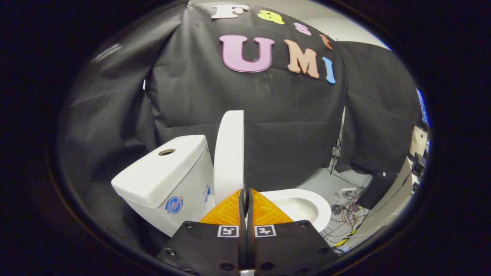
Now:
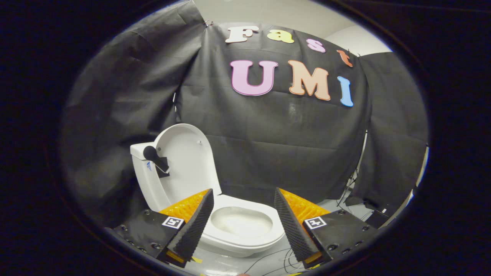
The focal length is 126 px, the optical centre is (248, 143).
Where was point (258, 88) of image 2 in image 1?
[256, 64]
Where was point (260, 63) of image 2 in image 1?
[255, 39]
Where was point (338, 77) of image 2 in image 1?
[323, 58]
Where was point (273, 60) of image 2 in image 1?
[268, 37]
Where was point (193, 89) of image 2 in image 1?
[170, 70]
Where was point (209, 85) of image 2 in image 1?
[192, 62]
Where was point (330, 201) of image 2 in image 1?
[323, 169]
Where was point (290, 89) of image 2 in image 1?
[289, 66]
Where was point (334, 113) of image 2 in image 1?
[322, 89]
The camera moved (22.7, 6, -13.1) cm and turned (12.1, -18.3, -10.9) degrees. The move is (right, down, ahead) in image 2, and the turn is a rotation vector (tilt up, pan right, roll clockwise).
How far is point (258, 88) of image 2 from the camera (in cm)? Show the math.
Match in image 1: (256, 64)
Lens distortion: too large to triangulate
Estimated depth ≈ 69.9 cm
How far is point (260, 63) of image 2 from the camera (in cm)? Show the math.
Match in image 1: (255, 39)
Lens distortion: too large to triangulate
Estimated depth ≈ 65.7 cm
